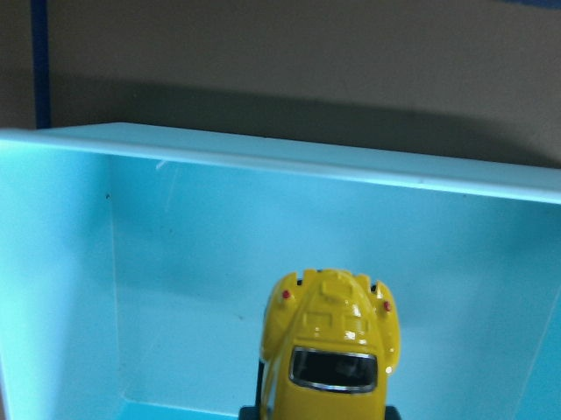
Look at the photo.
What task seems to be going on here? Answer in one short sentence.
A toy seems to be being put into or taken out of a container.
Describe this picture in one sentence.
A yellow toy car is seen close up in front of the inside of a light blue box-like container, with a dark grey-brown surface beyond it.
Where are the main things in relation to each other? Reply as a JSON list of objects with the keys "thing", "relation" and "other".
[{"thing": "yellow toy car", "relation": "in or over", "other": "light blue container"}, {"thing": "light blue container", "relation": "next to", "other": "dark grey-brown surface"}]
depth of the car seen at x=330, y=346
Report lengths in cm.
Looks like 12.2 centimeters.
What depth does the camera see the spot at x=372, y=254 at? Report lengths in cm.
Maybe 25.6 centimeters.
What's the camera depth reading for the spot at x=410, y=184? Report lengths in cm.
Maybe 14.7 centimeters.
